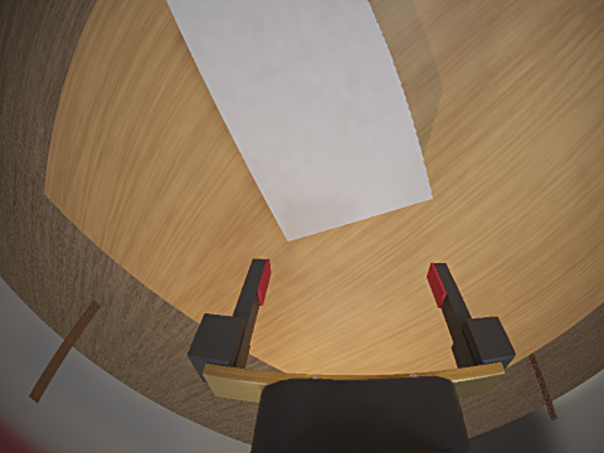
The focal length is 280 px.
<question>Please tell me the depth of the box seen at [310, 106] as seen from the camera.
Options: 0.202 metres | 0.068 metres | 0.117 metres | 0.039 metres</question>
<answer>0.202 metres</answer>
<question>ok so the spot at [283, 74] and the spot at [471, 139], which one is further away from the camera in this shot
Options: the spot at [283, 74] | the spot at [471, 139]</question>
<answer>the spot at [471, 139]</answer>
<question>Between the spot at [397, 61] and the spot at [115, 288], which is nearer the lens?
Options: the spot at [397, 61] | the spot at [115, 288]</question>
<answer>the spot at [397, 61]</answer>
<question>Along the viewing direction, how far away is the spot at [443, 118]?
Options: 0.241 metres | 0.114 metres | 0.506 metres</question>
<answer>0.241 metres</answer>
